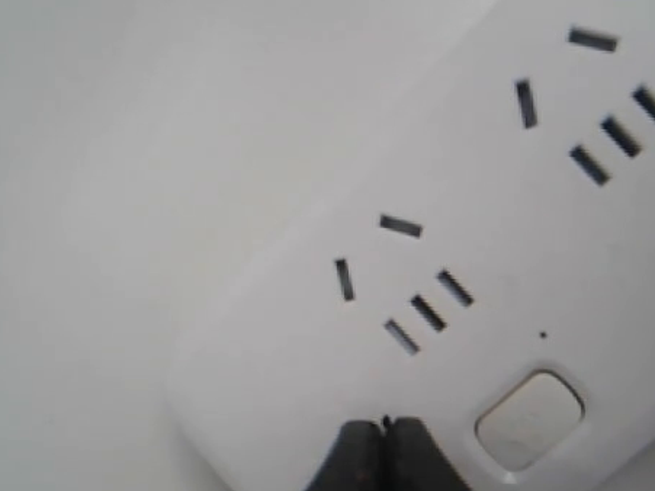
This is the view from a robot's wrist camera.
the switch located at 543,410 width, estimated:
1.1 centimeters
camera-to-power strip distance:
11.0 centimeters
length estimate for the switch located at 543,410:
1.7 centimeters
